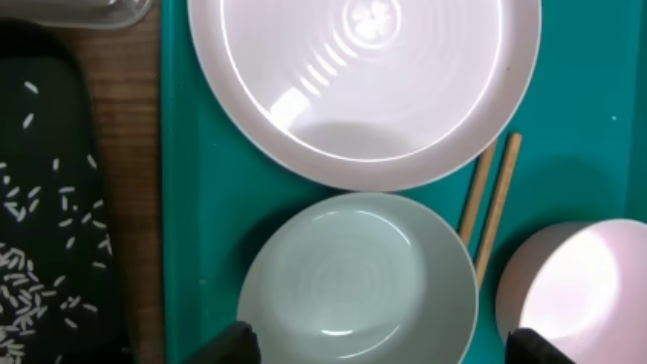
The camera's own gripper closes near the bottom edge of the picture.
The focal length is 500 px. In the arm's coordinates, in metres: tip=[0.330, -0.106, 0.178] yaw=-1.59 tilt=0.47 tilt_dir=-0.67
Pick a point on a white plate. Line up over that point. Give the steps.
White plate: pixel (367, 8)
Going straight down, the gripper lands at: (282, 204)
Error right in the image ≈ 0.044 m
Error up in the image ≈ 0.106 m
Image right, in the arm's axes = (cos(yaw), sin(yaw)) = (cos(-1.59), sin(-1.59)) = (-0.019, -1.000)
Image up, in the arm's axes = (-sin(yaw), cos(yaw)) = (1.000, -0.019)
Move = error right × image right + error up × image up = 0.044 × (-0.019, -1.000) + 0.106 × (1.000, -0.019) = (0.105, -0.046) m
Goal = tip + move = (0.330, -0.106) + (0.105, -0.046) = (0.435, -0.152) m
Length of the move = √(0.105² + (-0.046)²) = 0.115 m
Lined up before moving (within 0.02 m)? 0.115 ≥ 0.02, so no
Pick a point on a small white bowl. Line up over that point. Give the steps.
Small white bowl: pixel (594, 285)
Going straight down, the gripper lands at: (282, 204)
Error right in the image ≈ 0.204 m
Error up in the image ≈ -0.061 m
Image right, in the arm's axes = (cos(yaw), sin(yaw)) = (cos(-1.59), sin(-1.59)) = (-0.019, -1.000)
Image up, in the arm's axes = (-sin(yaw), cos(yaw)) = (1.000, -0.019)
Move = error right × image right + error up × image up = 0.204 × (-0.019, -1.000) + (-0.061) × (1.000, -0.019) = (-0.065, -0.203) m
Goal = tip + move = (0.330, -0.106) + (-0.065, -0.203) = (0.265, -0.309) m
Length of the move = √((-0.065)² + (-0.203)²) = 0.213 m
Lined up before moving (within 0.02 m)? 0.213 ≥ 0.02, so no
